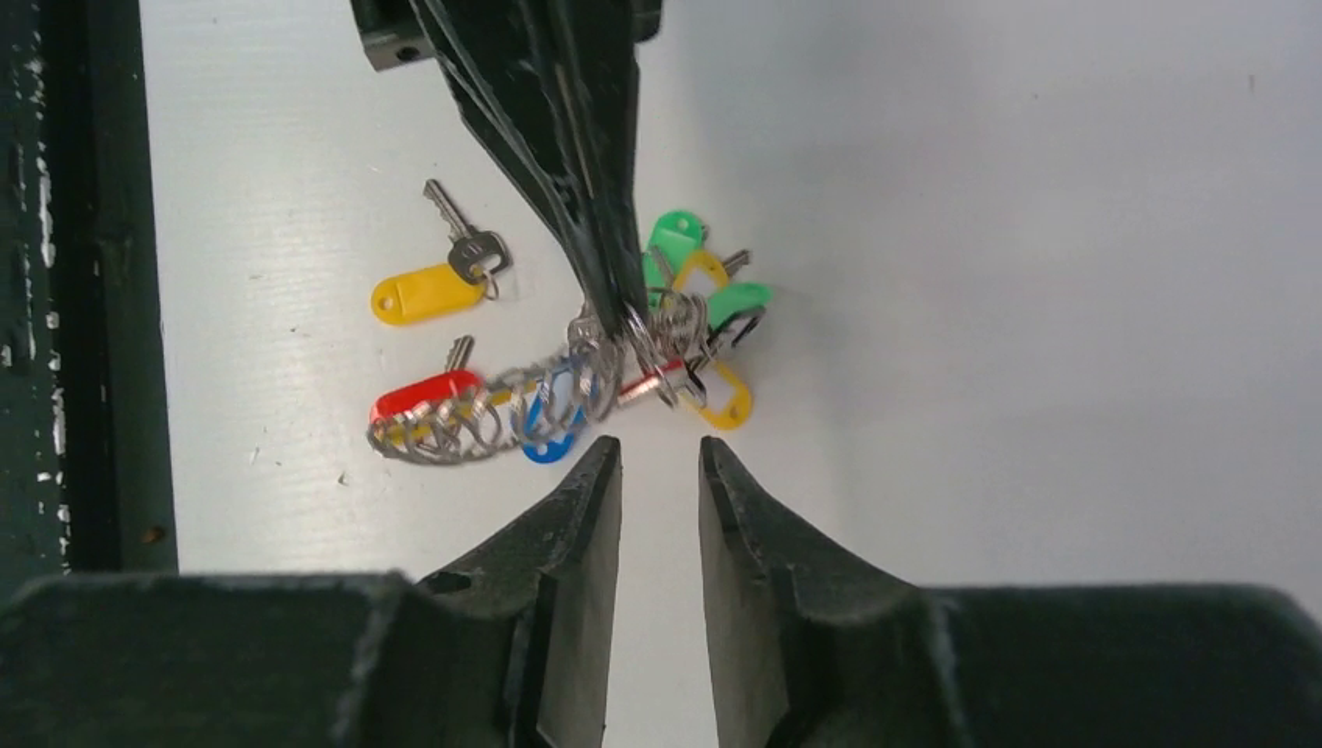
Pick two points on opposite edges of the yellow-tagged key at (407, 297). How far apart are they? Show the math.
Physical size ≈ 4.2 cm
Edges: (374, 307), (467, 282)
Size in pixels = sqrt((467 - 374)^2 + (307 - 282)^2) = 96 px
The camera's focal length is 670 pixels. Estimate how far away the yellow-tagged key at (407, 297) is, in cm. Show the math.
Distance = focal length * physical size / size in pixels = 670 * 4.2 / 96 = 29.3 cm
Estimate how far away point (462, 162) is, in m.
0.301
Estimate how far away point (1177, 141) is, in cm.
32.9
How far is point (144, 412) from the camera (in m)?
0.292
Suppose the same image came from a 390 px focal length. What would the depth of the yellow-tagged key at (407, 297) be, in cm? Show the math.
Distance = focal length * physical size / size in pixels = 390 * 4.2 / 96 = 17.1 cm
